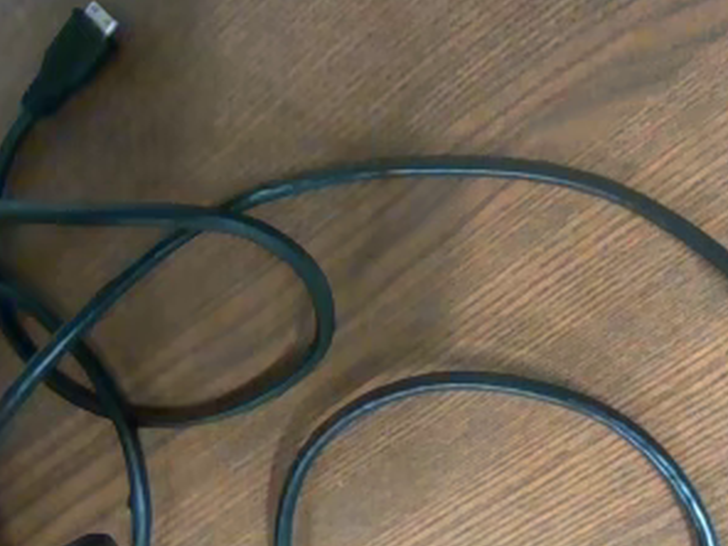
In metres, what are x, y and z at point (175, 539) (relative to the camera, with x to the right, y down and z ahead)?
(-0.064, 0.093, 0.291)

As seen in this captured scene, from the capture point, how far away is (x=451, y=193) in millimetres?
240

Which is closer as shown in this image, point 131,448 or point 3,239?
point 131,448

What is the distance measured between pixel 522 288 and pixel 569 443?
0.158 feet

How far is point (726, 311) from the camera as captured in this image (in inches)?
8.16

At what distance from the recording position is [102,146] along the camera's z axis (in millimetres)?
293

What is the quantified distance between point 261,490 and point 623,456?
12.2cm

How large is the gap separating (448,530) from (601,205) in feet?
0.365

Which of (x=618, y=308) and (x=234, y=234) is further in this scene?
(x=234, y=234)

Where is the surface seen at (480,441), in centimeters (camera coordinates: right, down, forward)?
(3.6, 5.1, 24.1)

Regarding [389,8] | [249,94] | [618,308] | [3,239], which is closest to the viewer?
[618,308]

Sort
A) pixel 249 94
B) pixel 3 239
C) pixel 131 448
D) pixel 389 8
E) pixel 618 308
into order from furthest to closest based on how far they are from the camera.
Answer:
pixel 3 239
pixel 131 448
pixel 249 94
pixel 389 8
pixel 618 308

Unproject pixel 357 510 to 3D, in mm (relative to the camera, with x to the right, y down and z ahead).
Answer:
(-1, 77, 260)

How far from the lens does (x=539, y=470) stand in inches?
9.18

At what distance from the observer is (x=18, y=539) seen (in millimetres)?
321

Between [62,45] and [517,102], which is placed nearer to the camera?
[517,102]

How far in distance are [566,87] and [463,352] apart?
8.4cm

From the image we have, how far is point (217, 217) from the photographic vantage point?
0.269 metres

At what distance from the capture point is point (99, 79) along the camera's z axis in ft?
0.956

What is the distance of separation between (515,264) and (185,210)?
110mm

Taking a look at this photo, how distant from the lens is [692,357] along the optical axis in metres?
0.212

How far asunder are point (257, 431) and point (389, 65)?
126mm

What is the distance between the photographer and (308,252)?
0.859ft
